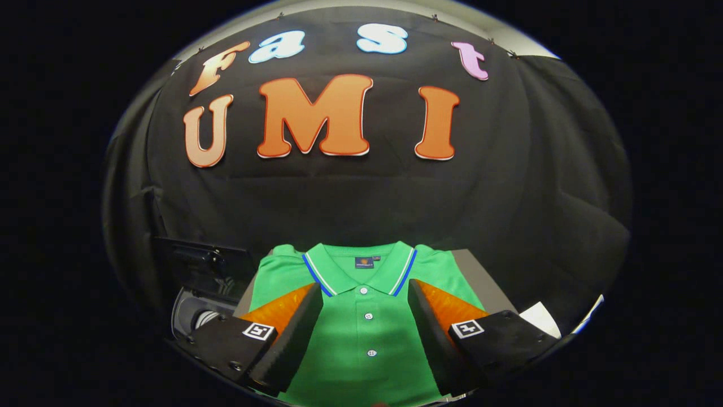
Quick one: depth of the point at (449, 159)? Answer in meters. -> 0.614
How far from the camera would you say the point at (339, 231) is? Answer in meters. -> 0.664
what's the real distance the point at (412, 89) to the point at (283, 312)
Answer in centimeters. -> 71.9
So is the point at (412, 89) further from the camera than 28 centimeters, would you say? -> yes
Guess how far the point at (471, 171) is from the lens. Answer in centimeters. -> 64.3
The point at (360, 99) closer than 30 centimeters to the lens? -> no
